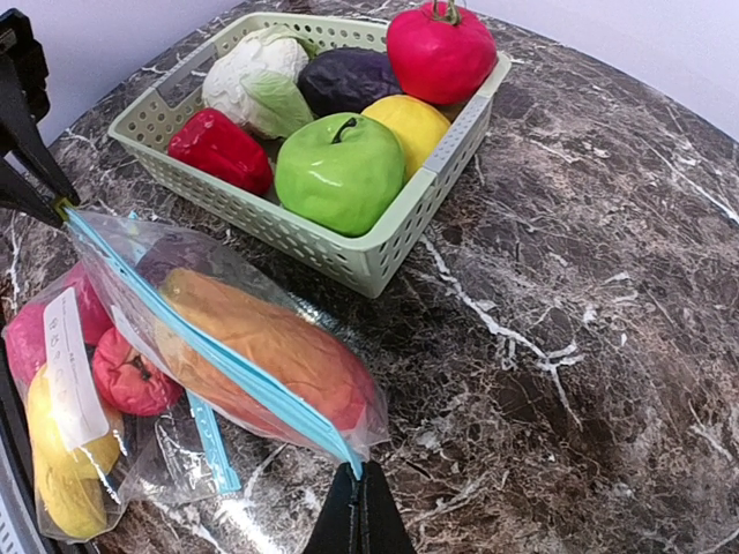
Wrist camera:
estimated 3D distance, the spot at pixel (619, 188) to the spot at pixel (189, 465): 381 millimetres
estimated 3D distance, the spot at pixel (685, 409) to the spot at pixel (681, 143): 272 millimetres
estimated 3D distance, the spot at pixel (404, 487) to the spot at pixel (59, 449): 211 millimetres
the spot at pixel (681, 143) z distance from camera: 296 millimetres
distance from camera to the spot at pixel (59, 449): 175 millimetres
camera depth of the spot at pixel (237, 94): 315 millimetres
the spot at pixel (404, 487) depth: 210 millimetres
